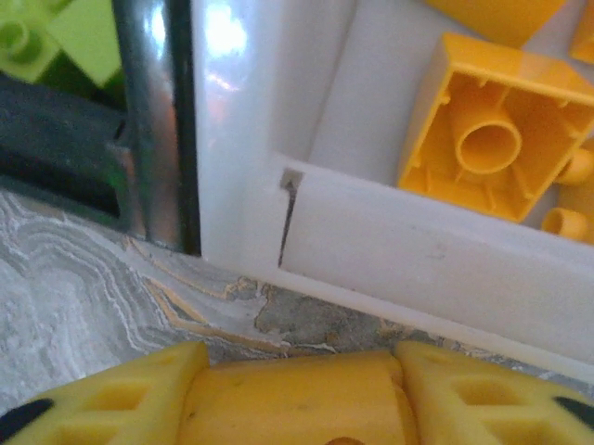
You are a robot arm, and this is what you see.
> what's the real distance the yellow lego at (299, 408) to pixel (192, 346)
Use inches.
1.2in.
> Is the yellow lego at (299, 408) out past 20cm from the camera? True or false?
False.
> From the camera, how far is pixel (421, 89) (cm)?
9.4cm.
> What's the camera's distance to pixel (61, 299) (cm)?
10.3cm.
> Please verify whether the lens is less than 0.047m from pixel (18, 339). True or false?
False.
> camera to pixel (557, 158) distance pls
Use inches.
2.8in.
